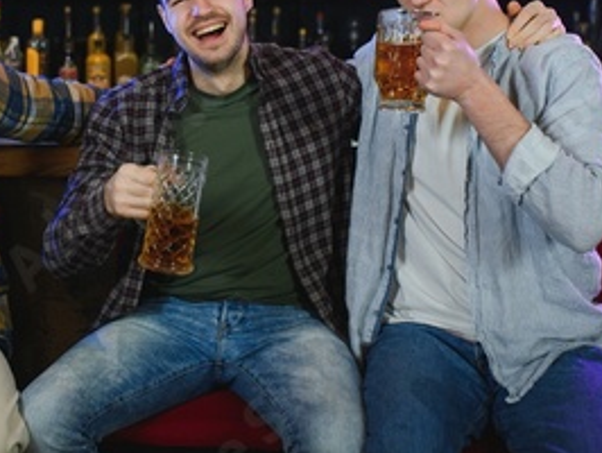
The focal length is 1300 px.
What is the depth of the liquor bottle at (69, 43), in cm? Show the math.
Opposite edges: (69, 5), (69, 80)
Real span ≈ 26.5 cm
Span in pixels = 80 − 5 = 75 px
Distance = focal length × real span / span in pixels = 1300 × 26.5 / 75 = 459.3 cm
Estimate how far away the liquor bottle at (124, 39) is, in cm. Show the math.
Opposite edges: (125, 2), (125, 82)
Real span ≈ 28.8 cm
Span in pixels = 82 − 2 = 80 px
Distance = focal length × real span / span in pixels = 1300 × 28.8 / 80 = 468.0 cm
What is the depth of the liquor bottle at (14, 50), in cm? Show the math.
Opposite edges: (15, 34), (15, 69)
Real span ≈ 11.6 cm
Span in pixels = 69 − 34 = 35 px
Distance = focal length × real span / span in pixels = 1300 × 11.6 / 35 = 430.9 cm
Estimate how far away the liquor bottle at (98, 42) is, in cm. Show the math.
Opposite edges: (98, 5), (98, 87)
Real span ≈ 29.5 cm
Span in pixels = 87 − 5 = 82 px
Distance = focal length × real span / span in pixels = 1300 × 29.5 / 82 = 467.7 cm
